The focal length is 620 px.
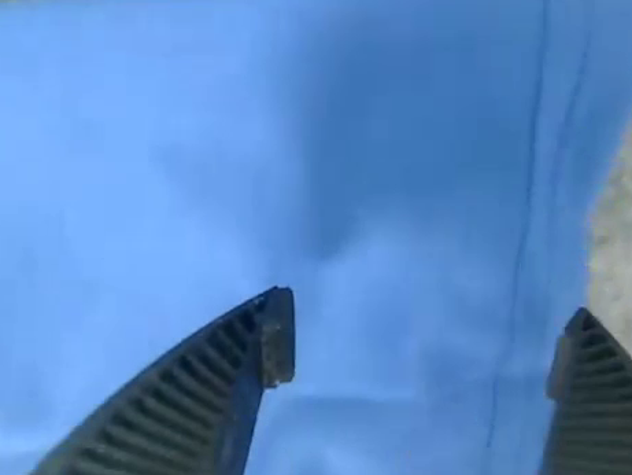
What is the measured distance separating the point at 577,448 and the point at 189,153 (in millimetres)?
90

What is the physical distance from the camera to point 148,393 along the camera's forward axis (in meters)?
0.10

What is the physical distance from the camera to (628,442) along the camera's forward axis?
0.09 metres

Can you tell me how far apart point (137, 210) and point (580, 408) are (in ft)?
0.31

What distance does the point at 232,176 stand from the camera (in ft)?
0.43

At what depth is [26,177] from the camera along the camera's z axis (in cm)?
13.5

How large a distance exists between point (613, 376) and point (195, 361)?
7.0cm

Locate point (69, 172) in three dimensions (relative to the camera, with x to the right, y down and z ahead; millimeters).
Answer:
(-53, -14, 134)

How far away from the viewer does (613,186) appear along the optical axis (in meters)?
0.14

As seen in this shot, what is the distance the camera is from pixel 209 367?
10.7 centimetres

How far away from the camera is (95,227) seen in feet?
0.45

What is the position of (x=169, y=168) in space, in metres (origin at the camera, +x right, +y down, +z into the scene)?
(-0.031, -0.015, 0.132)

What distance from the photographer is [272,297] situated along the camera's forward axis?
129mm

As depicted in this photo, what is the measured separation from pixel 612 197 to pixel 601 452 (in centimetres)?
7.8

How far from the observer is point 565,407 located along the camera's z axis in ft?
0.31

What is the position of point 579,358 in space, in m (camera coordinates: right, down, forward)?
(0.045, 0.021, 0.106)
